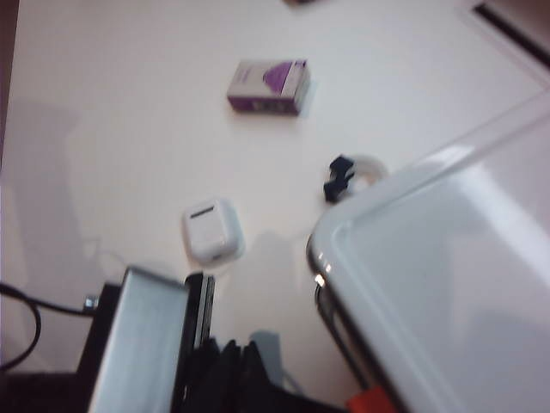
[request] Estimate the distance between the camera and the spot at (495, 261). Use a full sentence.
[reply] The camera is separated from the spot at (495, 261) by 126 millimetres.
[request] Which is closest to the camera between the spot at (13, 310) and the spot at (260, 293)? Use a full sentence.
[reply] Of the spot at (13, 310) and the spot at (260, 293), nearest the camera position is the spot at (260, 293).
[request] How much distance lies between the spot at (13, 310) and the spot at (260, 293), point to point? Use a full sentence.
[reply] distance from the spot at (13, 310) to the spot at (260, 293) is roughly 235 millimetres
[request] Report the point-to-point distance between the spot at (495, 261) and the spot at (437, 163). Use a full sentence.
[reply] In the real scene, the spot at (495, 261) and the spot at (437, 163) are separated by 42 millimetres, point to point.
